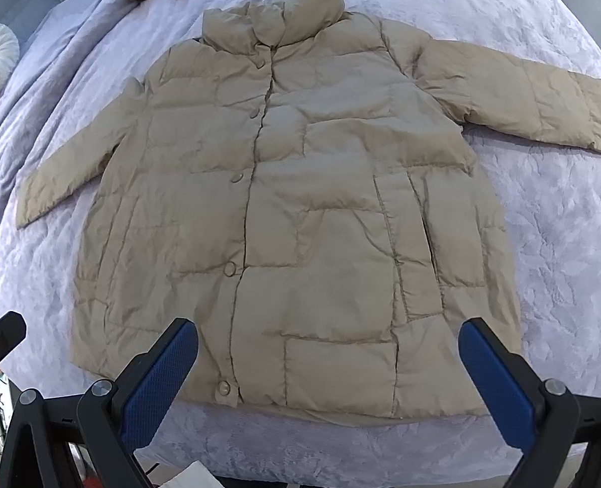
1. Compare the depth of the spot at pixel (471, 189) and the spot at pixel (114, 88). Which is farther?
Options: the spot at pixel (114, 88) | the spot at pixel (471, 189)
the spot at pixel (114, 88)
2. camera to the spot at pixel (378, 126) distance pls
Options: 0.314 m | 0.194 m
0.314 m
3. If you measured straight from the spot at pixel (212, 451) to the spot at pixel (478, 103) with a ruler, what would you get?
Options: 0.503 m | 0.347 m
0.503 m
4. Depth reading at the spot at pixel (478, 103)?
Options: 0.063 m | 0.617 m | 0.135 m | 0.289 m
0.289 m
5. The spot at pixel (395, 486) is it farther from camera than the spot at pixel (363, 14)?
Options: No | Yes
No
